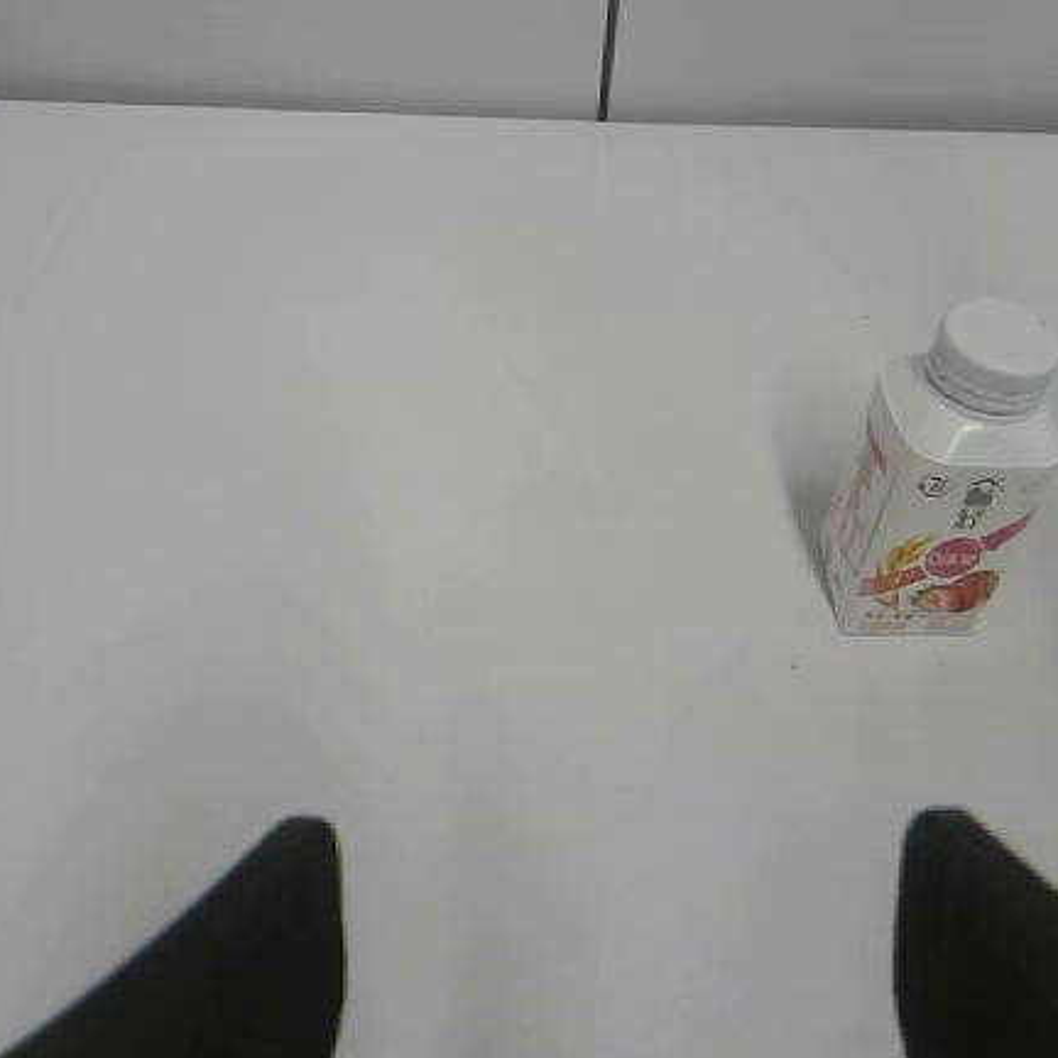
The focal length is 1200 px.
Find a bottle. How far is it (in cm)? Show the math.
Pixel: (944, 500)
Edges: (889, 634), (1013, 304)
Span in pixels = √((1013 - 889)² + (634 - 304)²) = 353 px
True span ≈ 11.7 cm
Distance from the camera = focal length × true span / span in pixels = 1200 × 11.7 / 353 = 39.8 cm
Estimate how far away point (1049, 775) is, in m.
0.38
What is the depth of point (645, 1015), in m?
0.32
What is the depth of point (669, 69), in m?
0.63
